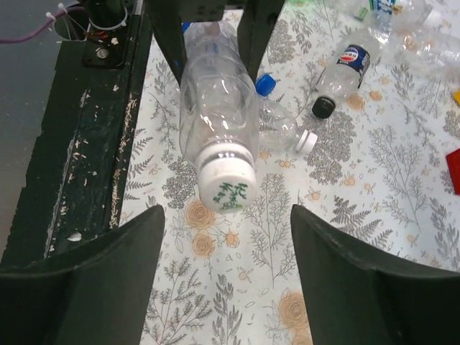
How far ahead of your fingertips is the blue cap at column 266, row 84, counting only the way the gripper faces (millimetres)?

Roughly 287 mm

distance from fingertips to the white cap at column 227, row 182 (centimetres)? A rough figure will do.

Roughly 2 cm

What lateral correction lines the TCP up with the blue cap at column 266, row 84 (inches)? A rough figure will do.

2 in right

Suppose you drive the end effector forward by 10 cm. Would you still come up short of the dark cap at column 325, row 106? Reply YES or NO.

YES

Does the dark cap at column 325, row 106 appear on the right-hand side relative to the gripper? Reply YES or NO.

YES

